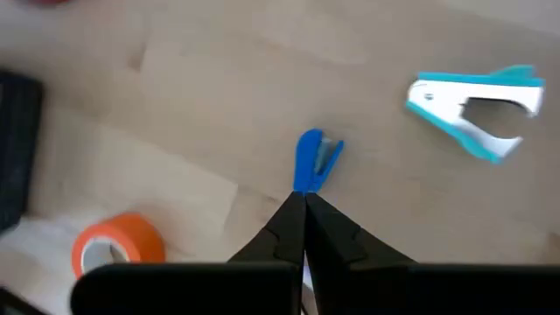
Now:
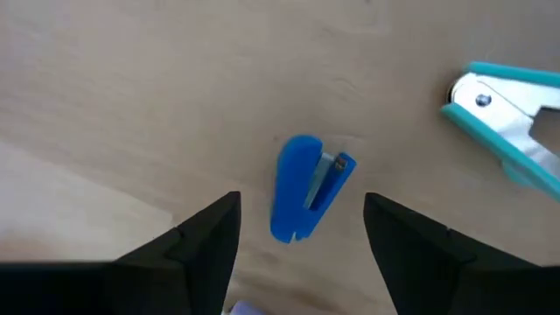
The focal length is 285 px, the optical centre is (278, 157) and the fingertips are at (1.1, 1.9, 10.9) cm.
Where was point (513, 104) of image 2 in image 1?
[449, 97]
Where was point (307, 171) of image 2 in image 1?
[314, 148]
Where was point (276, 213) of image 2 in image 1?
[296, 178]
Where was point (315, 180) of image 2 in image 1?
[318, 156]
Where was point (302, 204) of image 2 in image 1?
[311, 171]
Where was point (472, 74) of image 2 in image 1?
[420, 81]
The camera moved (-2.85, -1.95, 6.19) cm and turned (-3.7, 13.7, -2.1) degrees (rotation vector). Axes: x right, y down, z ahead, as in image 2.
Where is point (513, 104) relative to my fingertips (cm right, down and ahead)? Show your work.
Match in image 1: (449, 97)
Lens distortion: small
Without the rotation = (449, 97) rotated by (3.7, -13.7, 2.1) degrees = (370, 89)
Disparity in x = 370 - 513 = -143 px
Pixels from centre = 370 - 278 = 92 px
Depth = (focal length * move right - pixels from centre * move ahead) / disparity = (285 * (-2.85) - 92 * 6.19) / (-143) = (-812.25 - 569.48) / (-143) = -1381.73 / (-143) = 9.7 cm
Right of the camera = (x - centre x) * depth / focal length = (513 - 278) * 9.7 / 285 = 8.0 cm
Down from the camera = (y - centre y) * depth / focal length = (104 - 157) * 9.7 / 285 = -1.8 cm
From the fingertips = (right, down, depth) - fingertips = (8.0, -1.8, 9.7) - (1.1, 1.9, 10.9) = (6.9, -3.7, -1.2) cm
Would the fingertips close on that exact spot? no
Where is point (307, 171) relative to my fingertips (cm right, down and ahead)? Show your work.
Match in image 1: (314, 148)
Lens distortion: small
Without the rotation = (314, 148) rotated by (3.7, -13.7, 2.1) degrees = (246, 130)
Disparity in x = 246 - 307 = -61 px
Pixels from centre = 246 - 278 = -32 px
Depth = (focal length * move right - pixels from centre * move ahead) / disparity = (285 * (-2.85) - (-32) * 6.19) / (-61) = (-812.25 - (-198.08)) / (-61) = -614.17 / (-61) = 10.1 cm
Right of the camera = (x - centre x) * depth / focal length = (307 - 278) * 10.1 / 285 = 1.0 cm
Down from the camera = (y - centre y) * depth / focal length = (171 - 157) * 10.1 / 285 = 0.5 cm
From the fingertips = (right, down, depth) - fingertips = (1.0, 0.5, 10.1) - (1.1, 1.9, 10.9) = (-0.1, -1.4, -0.8) cm
Would the fingertips close on that exact spot? maybe
